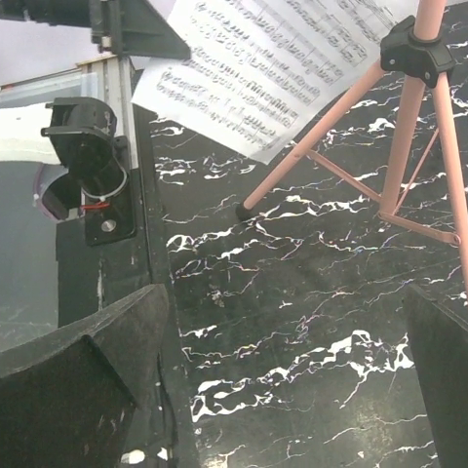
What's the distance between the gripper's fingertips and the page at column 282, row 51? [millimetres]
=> 405 millimetres
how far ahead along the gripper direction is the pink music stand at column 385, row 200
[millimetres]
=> 279 millimetres
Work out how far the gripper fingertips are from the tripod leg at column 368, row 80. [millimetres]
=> 277 millimetres
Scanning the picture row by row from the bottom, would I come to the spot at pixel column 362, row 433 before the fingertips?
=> Yes
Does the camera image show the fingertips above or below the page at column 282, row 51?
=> Below
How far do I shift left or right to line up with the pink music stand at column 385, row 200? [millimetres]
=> Right by 120 millimetres
